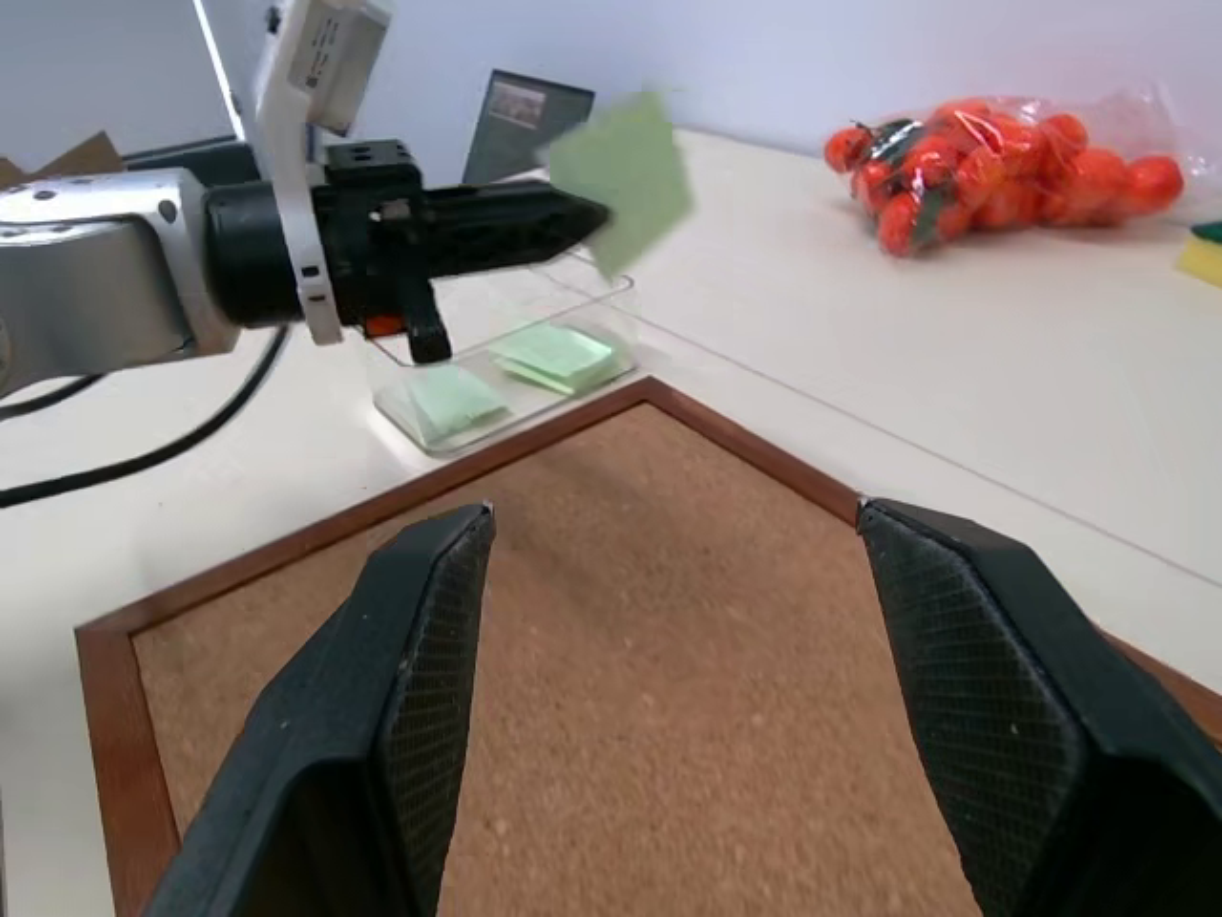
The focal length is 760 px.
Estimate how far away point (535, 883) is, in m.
0.20
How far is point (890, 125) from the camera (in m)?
0.58
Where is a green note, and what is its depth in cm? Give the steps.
Location: (629, 176)
Endpoints: (593, 114), (659, 237)
Apparent size = sqrt((659 - 593)^2 + (237 - 114)^2) = 140 px
True size: about 5.0 cm
Distance from the camera = focal length * true size / apparent size = 760 * 5.0 / 140 = 27.1 cm
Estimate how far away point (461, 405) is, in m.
0.42
